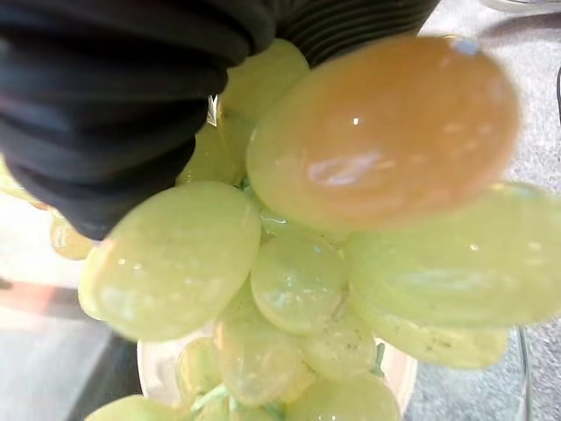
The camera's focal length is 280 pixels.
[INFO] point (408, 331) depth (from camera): 7.7 cm
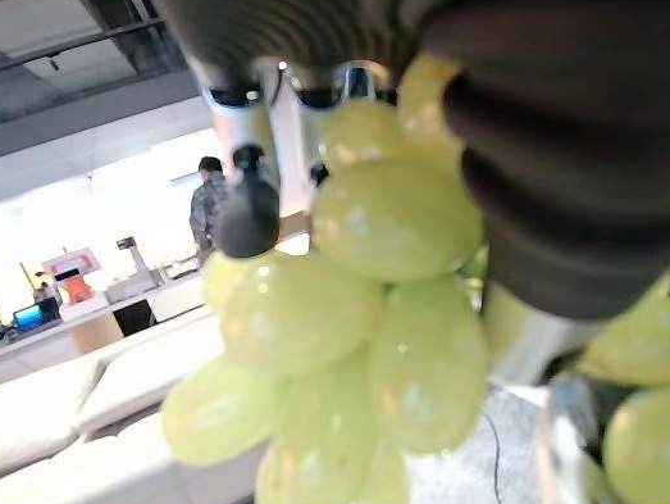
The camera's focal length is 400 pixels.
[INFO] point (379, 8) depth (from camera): 6.5 cm
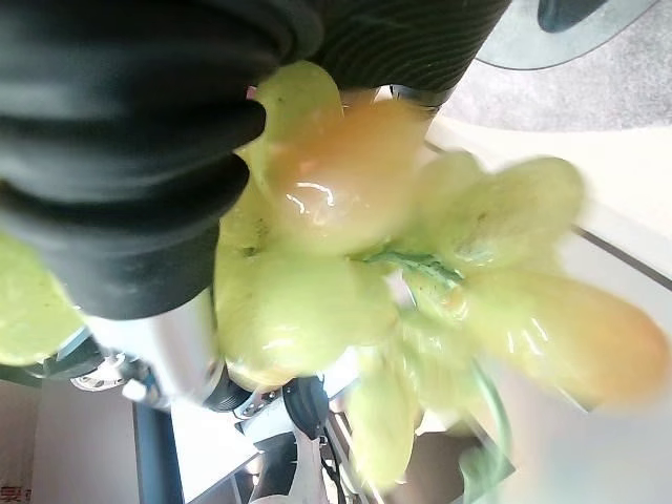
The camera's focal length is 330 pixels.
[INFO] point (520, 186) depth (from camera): 7.5 cm
